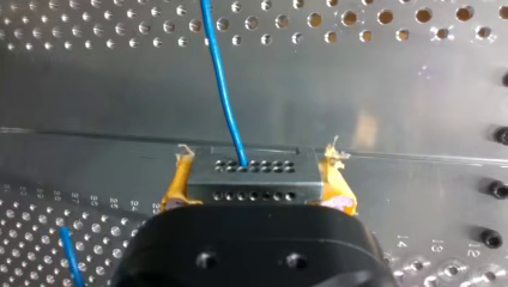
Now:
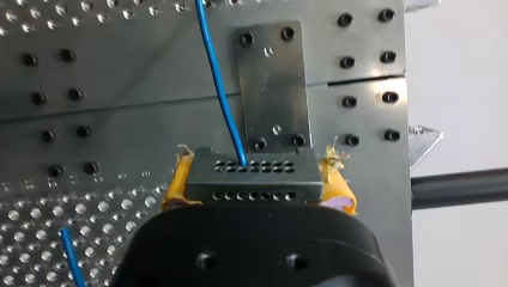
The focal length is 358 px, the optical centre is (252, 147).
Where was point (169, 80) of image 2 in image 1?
out of view
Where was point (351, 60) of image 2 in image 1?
out of view
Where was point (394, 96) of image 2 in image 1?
out of view
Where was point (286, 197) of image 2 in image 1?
moved
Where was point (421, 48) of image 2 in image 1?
out of view
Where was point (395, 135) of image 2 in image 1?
out of view
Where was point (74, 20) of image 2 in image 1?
out of view
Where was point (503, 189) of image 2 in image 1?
out of view
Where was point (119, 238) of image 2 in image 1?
out of view
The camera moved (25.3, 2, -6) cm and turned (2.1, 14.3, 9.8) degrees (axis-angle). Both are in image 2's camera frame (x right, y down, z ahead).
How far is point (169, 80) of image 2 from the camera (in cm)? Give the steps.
Match in image 1: out of view, so can't triangulate
Depth: about 28.2 cm
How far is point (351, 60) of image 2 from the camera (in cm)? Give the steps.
Match in image 1: out of view, so can't triangulate
Depth: about 27.3 cm
